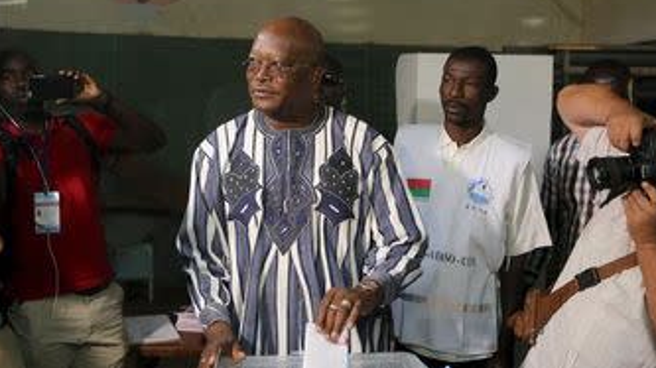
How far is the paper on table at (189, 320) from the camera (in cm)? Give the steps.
Endpoints: (174, 325), (203, 325)
True size ≈ 9.9 cm
Size in the image = 203 - 174 = 29 px
Focal length ≈ 740 px
Depth = focal length × true size / size in the image = 740 × 9.9 / 29 = 252.6 cm
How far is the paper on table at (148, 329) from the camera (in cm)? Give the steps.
Endpoints: (126, 333), (177, 329)
True size ≈ 17.8 cm
Size in the image = √((177 - 126)² + (333 - 329)²) = 51 px
Depth = focal length × true size / size in the image = 740 × 17.8 / 51 = 258.3 cm
